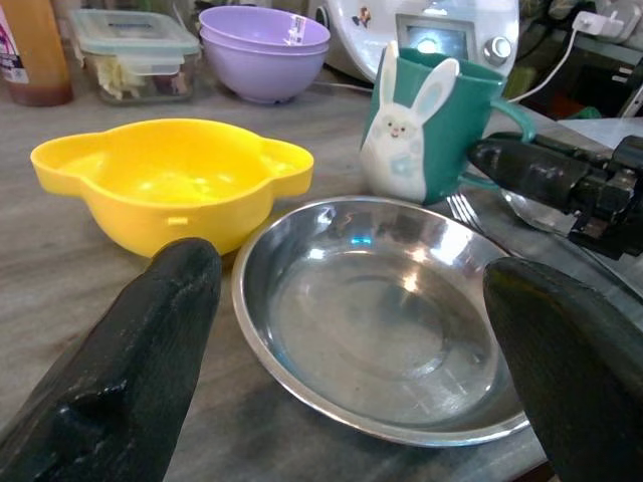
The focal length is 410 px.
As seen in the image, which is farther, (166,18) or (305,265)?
(166,18)

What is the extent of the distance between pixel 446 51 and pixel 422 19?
0.165 ft

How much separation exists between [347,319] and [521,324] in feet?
0.444

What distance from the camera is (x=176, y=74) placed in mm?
411

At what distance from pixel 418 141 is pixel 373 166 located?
1.40 inches

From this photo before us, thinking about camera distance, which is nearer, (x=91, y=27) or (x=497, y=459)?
(x=497, y=459)

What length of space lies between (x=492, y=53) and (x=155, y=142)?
478 mm

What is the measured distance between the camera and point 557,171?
8.35 inches

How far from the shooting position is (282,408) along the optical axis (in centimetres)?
16.9

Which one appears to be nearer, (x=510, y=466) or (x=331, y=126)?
(x=510, y=466)

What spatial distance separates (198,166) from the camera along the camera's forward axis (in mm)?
261

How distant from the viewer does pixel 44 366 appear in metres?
0.170

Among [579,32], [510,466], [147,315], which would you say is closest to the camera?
[147,315]

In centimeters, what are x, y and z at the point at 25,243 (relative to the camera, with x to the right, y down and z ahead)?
(-16.8, 0.2, 22.6)

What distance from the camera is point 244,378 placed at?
6.98 inches

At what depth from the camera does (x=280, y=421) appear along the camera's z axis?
16.5 centimetres

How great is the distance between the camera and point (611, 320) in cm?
6.7

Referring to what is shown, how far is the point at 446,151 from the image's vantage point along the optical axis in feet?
0.803

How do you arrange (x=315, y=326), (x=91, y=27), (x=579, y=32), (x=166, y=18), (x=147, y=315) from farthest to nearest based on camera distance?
(x=579, y=32) > (x=166, y=18) > (x=91, y=27) > (x=315, y=326) > (x=147, y=315)

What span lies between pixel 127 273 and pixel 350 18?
0.408 metres

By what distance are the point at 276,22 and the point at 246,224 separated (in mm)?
368

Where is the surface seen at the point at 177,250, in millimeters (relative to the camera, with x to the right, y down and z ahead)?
(-32, 2, 87)

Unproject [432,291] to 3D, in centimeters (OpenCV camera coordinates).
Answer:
(6.1, 3.0, 23.4)
